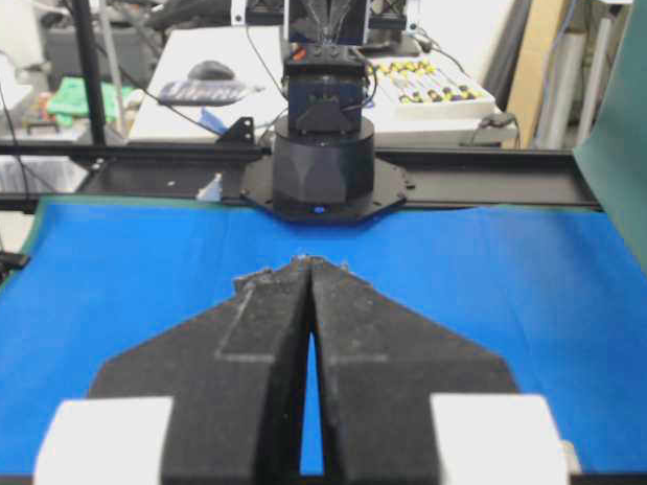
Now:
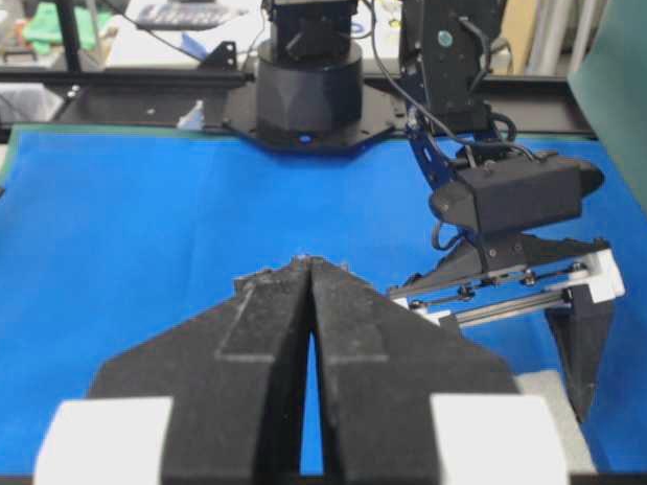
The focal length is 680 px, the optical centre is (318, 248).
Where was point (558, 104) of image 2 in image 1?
[565, 176]
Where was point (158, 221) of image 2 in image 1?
[177, 288]
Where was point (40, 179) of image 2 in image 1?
[64, 247]
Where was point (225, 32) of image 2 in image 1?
[242, 108]
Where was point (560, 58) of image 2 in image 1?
[567, 130]
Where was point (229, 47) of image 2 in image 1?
[246, 122]
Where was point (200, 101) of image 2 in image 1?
[218, 174]
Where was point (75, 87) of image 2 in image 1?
[100, 160]
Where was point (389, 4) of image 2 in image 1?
[399, 81]
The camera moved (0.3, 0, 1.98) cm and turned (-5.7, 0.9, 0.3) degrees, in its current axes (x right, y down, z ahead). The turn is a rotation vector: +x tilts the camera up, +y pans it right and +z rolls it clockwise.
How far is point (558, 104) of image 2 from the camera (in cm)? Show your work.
In image 1: (565, 176)
Lens distortion: small
With the camera's turn undone = (565, 176) rotated by (5.7, -0.9, -0.3) degrees = (556, 106)
Shift in x = 556 - 558 = -2 px, too small to triangulate
Estimated depth: about 91.5 cm
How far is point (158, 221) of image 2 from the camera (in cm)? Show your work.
In image 1: (177, 288)
Lens distortion: small
With the camera's turn undone = (177, 288) rotated by (5.7, -0.9, -0.3) degrees = (166, 221)
Shift in x = 166 - 158 = 8 px, too small to triangulate
Estimated depth: about 65.5 cm
